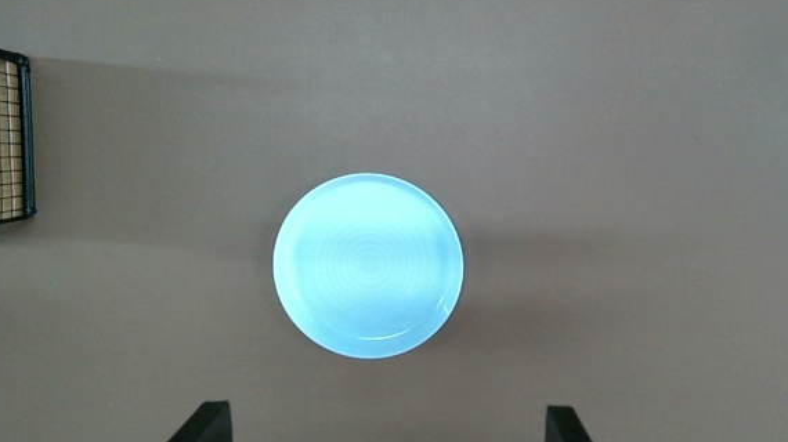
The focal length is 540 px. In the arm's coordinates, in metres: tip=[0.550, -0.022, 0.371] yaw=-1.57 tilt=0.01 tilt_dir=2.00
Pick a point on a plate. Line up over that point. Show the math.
Plate: pixel (368, 250)
Going straight down, the gripper lands at: (417, 240)
Gap right in the picture ≈ -0.049 m
Gap up in the picture ≈ -0.010 m
Picture right, in the arm's axes = (cos(yaw), sin(yaw)) = (cos(-1.57), sin(-1.57)) = (0.001, -1.000)
Picture up, in the arm's axes = (-sin(yaw), cos(yaw)) = (1.000, 0.001)
Move = gap right × picture right + gap up × picture up = -0.049 × (0.001, -1.000) + (-0.010) × (1.000, 0.001) = (-0.010, 0.049) m
Goal = tip + move = (0.550, -0.022) + (-0.010, 0.049) = (0.540, 0.027) m
Length of the move = √((-0.010)² + 0.049²) = 0.050 m
Lined up before moving (within 0.02 m)? 0.050 ≥ 0.02, so no
